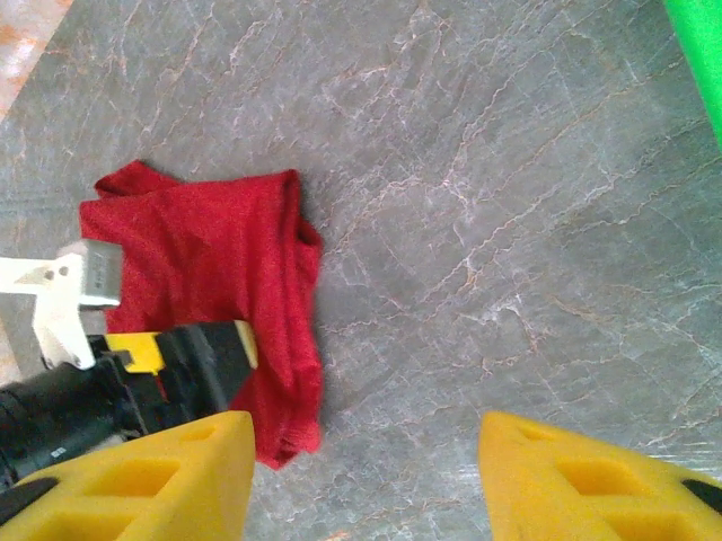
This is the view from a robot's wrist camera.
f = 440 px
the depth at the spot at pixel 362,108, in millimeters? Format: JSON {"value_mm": 257}
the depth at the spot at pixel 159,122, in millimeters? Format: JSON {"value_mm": 363}
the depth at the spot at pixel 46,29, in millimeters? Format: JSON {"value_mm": 429}
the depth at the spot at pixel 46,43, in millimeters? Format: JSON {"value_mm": 436}
